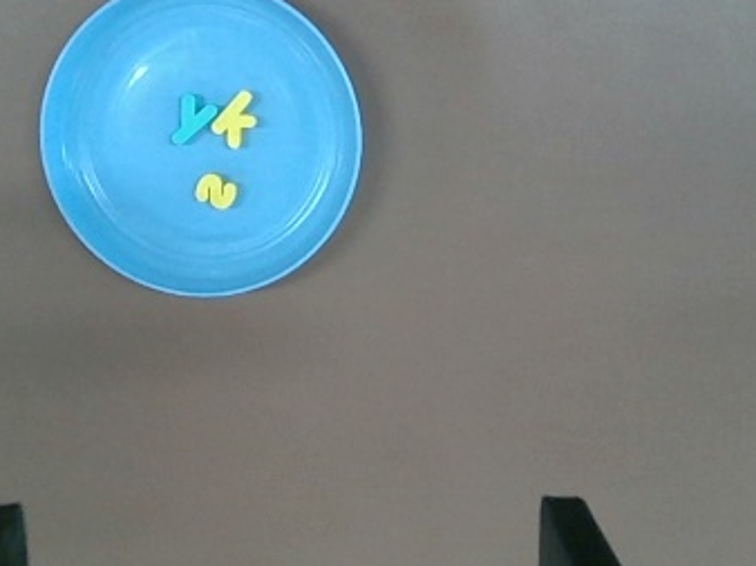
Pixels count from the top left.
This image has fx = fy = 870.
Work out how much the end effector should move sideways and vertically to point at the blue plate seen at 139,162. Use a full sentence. To line the gripper up with the blue plate seen at 139,162, it should move 11.9cm left and 4.5cm up.
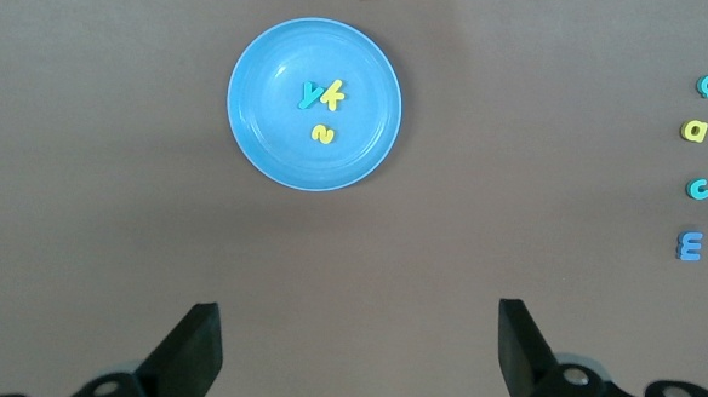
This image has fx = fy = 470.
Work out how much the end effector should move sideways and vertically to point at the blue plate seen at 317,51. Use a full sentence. To line the gripper up with the blue plate seen at 317,51, it should move 7.6cm left and 12.2cm up.
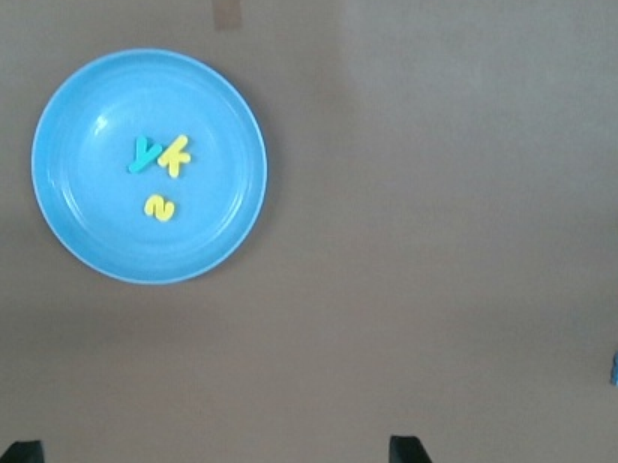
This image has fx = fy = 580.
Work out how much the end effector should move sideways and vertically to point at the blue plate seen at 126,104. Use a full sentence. To line the gripper up with the blue plate seen at 126,104, it should move 10.1cm left and 14.0cm up.
